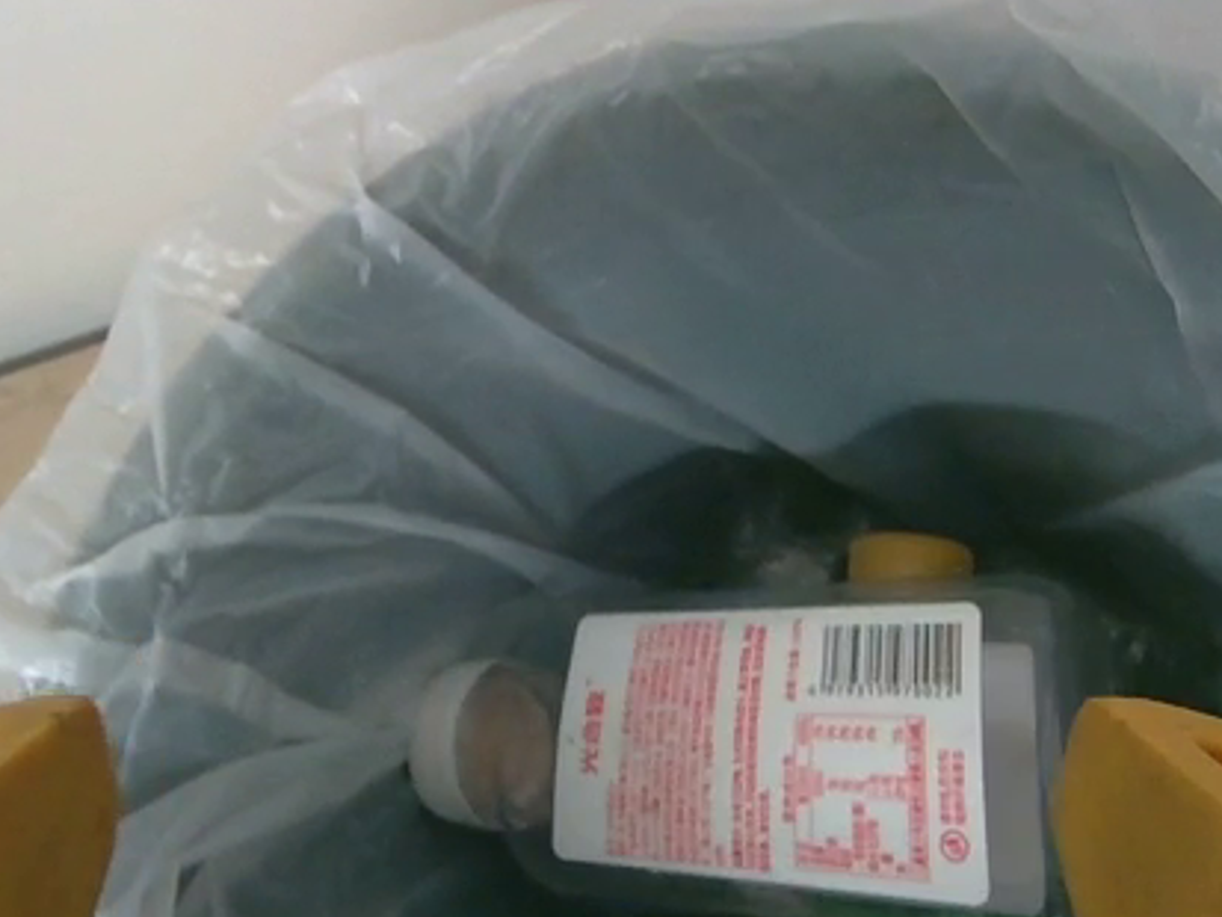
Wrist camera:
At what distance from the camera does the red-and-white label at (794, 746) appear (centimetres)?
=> That's 22.4 centimetres.
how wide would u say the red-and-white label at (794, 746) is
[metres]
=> Somewhere near 0.051 metres.
